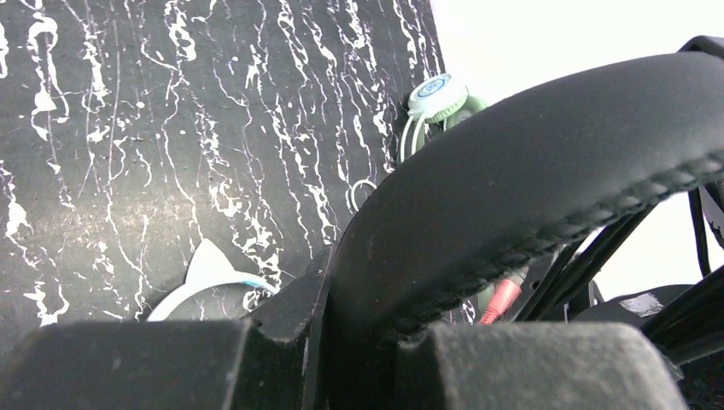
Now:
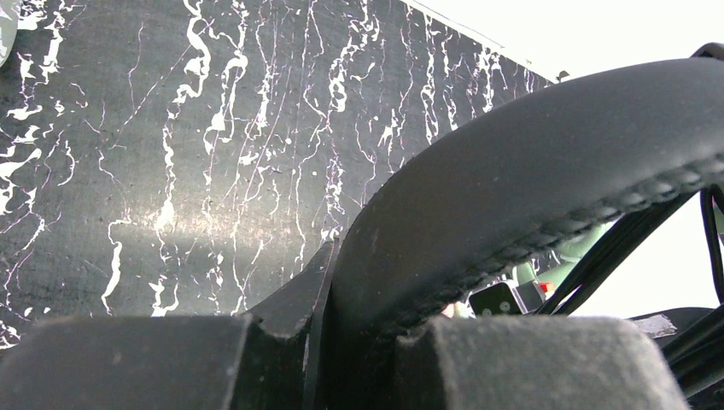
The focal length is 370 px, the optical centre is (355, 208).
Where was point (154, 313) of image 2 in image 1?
[42, 322]
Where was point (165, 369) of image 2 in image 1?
on the gripper
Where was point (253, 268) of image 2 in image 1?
[144, 245]
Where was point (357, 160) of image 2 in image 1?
[227, 107]
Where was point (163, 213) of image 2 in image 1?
[12, 218]
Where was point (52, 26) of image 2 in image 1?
out of view
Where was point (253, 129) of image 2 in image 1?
[92, 101]
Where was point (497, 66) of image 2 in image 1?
out of view
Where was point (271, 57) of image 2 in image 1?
[85, 14]
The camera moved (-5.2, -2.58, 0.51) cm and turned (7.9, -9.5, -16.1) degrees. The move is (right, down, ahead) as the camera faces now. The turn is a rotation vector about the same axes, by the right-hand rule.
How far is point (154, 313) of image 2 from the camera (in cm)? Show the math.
In image 1: (42, 322)
Lens distortion: small
With the camera's turn undone = (42, 322) rotated by (-7.9, 9.5, 16.1) degrees = (103, 285)
Parallax in x = 103 - 154 = -51 px
Pixels from centre = 103 - 355 = -252 px
Depth = (focal length · move right - pixels from centre · move ahead) / parallax = (370 · (-5.2) - (-252) · 0.51) / (-51) = (-1924 - (-128.52)) / (-51) = -1795.48 / (-51) = 35.2 cm
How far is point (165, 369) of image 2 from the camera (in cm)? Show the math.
In image 1: it moves with the camera, so can't triangulate
Estimated depth ≈ 3.1 cm
